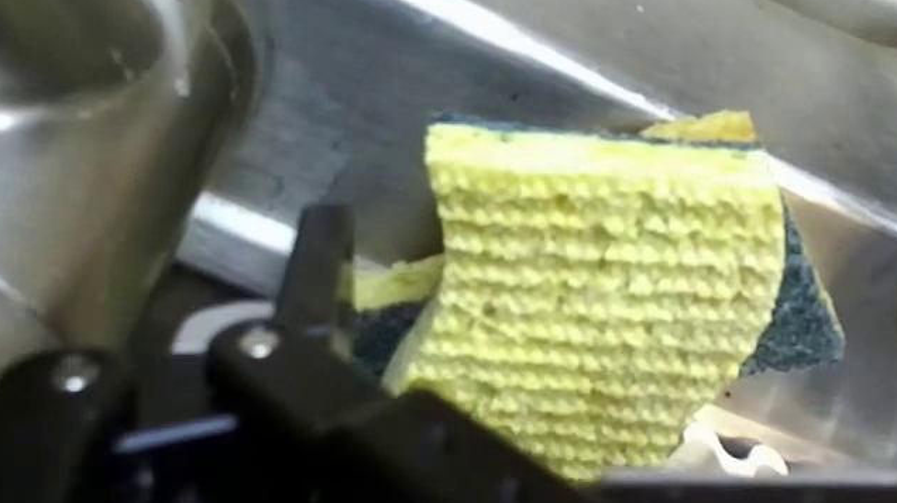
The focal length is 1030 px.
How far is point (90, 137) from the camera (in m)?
0.166
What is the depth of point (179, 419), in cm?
11.0
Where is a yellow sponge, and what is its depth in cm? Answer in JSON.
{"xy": [611, 272], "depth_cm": 20.5}
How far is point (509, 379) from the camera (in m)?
0.216
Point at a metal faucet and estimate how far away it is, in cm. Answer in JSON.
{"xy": [7, 127], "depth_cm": 15.8}
